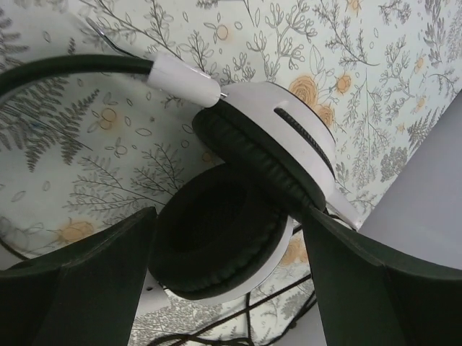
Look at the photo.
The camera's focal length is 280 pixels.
How far should you strafe to line up with the headphones at (214, 250)? No need to be exact. Reply in plain English. To line the gripper up with the headphones at (214, 250), it needs to move 8 mm left.
